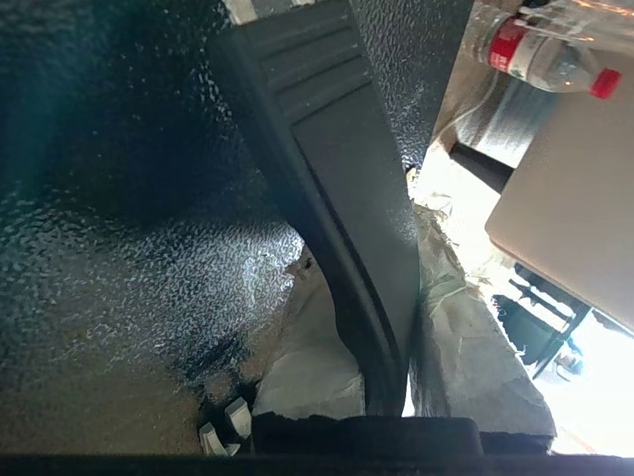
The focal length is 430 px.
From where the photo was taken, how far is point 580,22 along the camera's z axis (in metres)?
0.381

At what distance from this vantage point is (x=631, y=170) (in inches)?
20.62

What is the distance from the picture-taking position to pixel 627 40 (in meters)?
0.385

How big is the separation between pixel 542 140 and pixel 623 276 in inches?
8.84

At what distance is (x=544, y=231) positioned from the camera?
0.623 metres

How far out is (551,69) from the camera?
1.612 ft

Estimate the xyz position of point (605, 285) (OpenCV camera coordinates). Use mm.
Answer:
(401, 66, 562)

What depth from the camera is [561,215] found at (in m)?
0.600

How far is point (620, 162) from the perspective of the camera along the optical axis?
53.3 centimetres

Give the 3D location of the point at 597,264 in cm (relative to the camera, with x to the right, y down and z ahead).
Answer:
(39.3, 3.6, 56.8)

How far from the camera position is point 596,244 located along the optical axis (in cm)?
56.7

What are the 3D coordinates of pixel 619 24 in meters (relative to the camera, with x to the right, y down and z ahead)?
(0.280, -0.197, 0.373)

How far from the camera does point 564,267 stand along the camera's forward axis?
0.603 m
